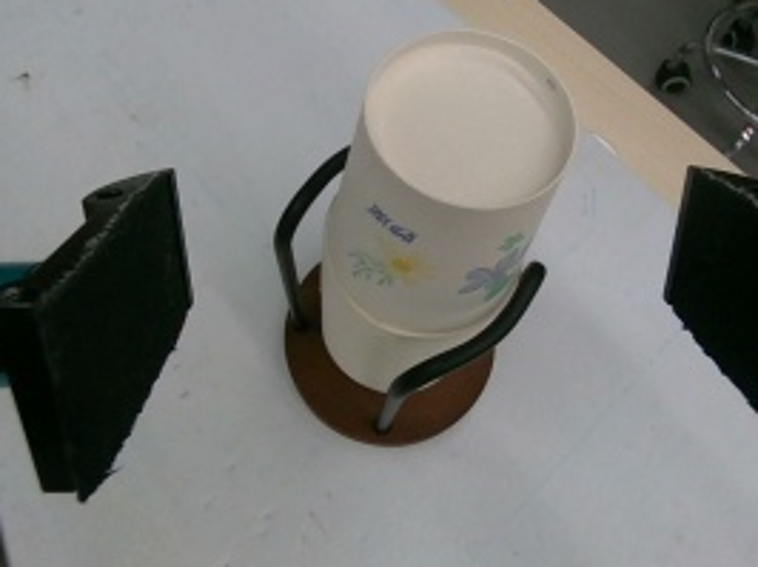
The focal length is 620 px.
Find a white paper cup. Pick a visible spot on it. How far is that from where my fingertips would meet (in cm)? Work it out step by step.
Where the fingertips would meet: pixel (427, 272), depth: about 11.2 cm
White paper cup: pixel (465, 135), depth: about 15.5 cm
Forward = object depth - fingertip depth = 15.5 - 11.2 = 4.3 cm
Right of the fingertips: about 1.3 cm
Down from the fingertips: about -3.2 cm
Straight-line distance = sqrt(forward^2 + right^2 + down^2) = sqrt(4.3^2 + 1.3^2 + (-3.2)^2) = 5.5 cm
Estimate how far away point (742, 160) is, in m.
1.16
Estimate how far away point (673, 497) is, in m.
0.30
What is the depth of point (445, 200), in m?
0.15
